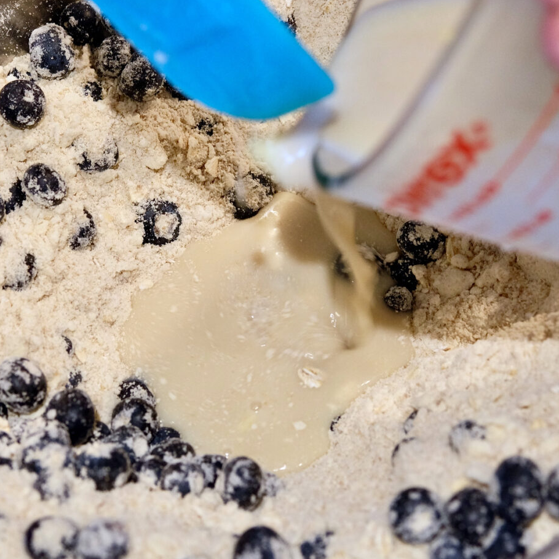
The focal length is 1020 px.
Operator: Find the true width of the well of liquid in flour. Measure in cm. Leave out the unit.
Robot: 7.8
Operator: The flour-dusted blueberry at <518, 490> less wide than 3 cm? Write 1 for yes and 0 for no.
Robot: 1
